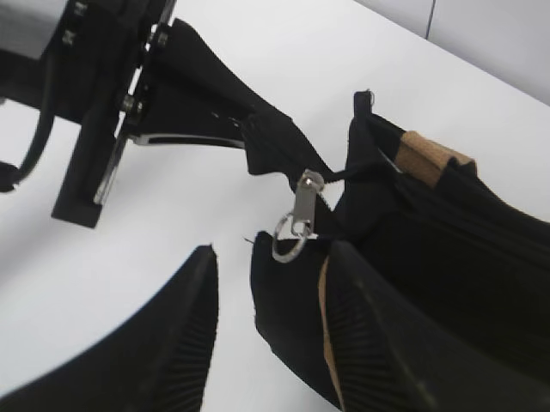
Input: what is distance of point (410,365) to the camera
Measure in centimeters.
Output: 6.6
Input: From the camera's point of view, is point (246,70) more than 40 cm away?
Output: yes
Input: What's the depth of point (386,81) in this frame (centimeters)?
Output: 46.3
